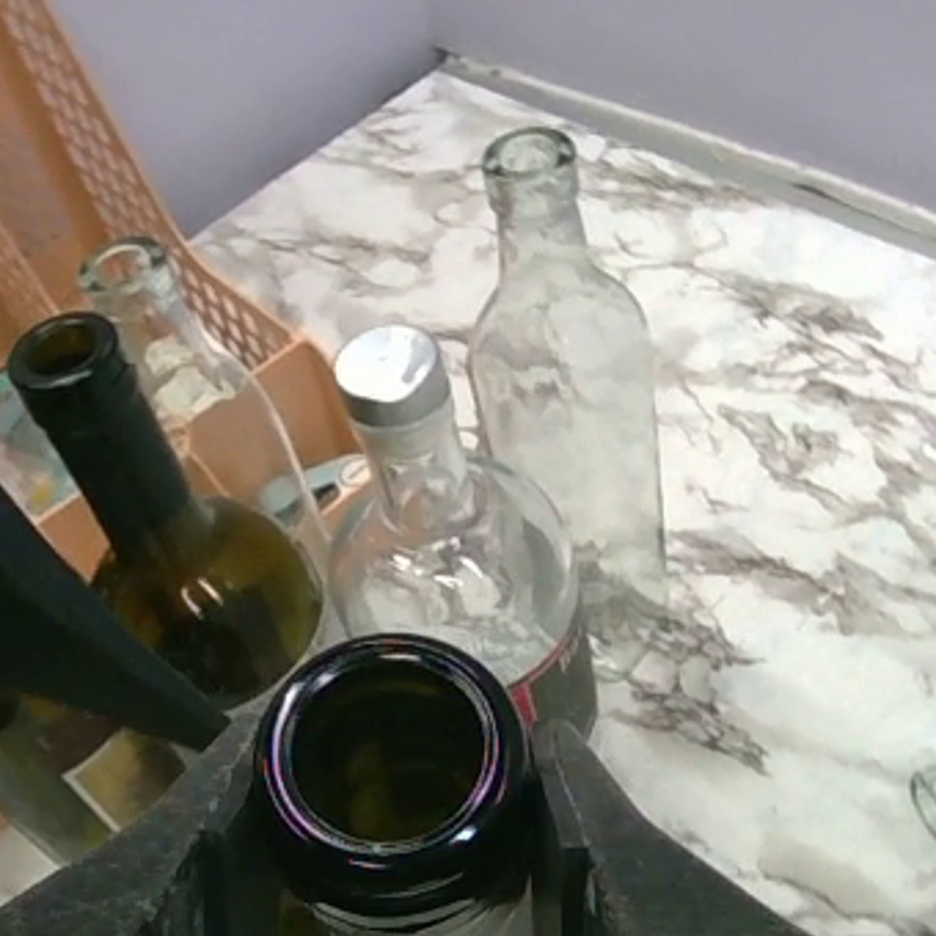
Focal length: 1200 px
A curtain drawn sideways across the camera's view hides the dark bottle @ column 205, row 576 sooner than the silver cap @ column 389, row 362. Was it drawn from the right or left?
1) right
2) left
2
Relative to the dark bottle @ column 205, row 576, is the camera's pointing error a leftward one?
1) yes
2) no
2
